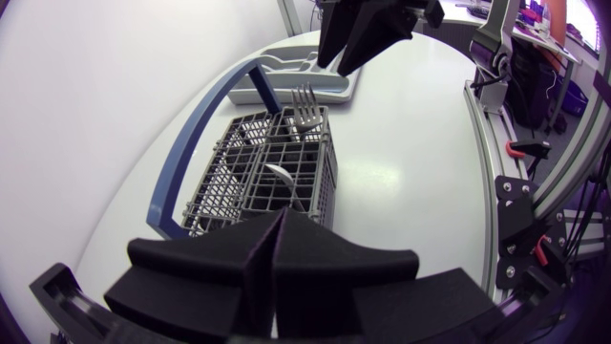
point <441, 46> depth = 55.9 cm
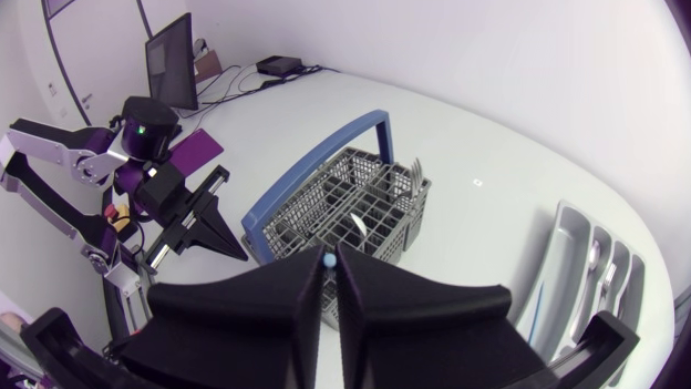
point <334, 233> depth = 29.3 cm
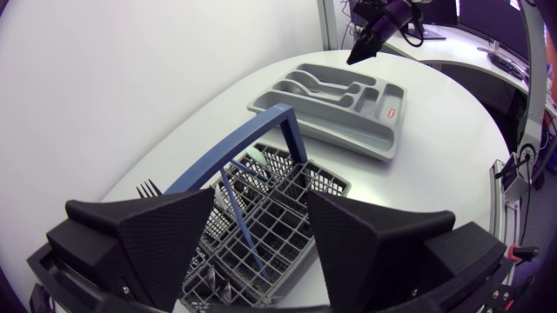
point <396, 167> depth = 32.8 cm
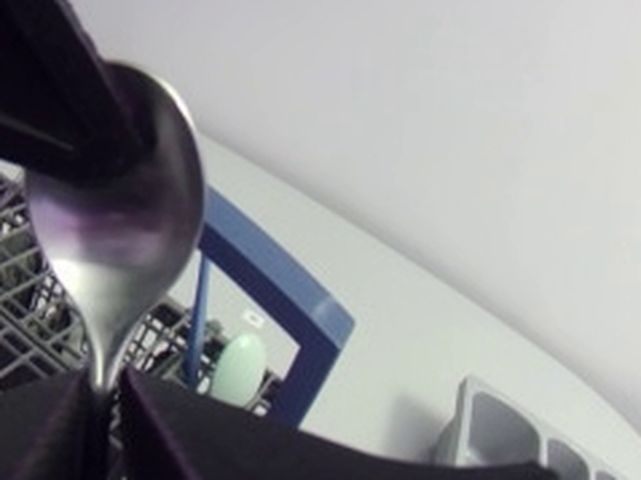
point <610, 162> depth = 64.7 cm
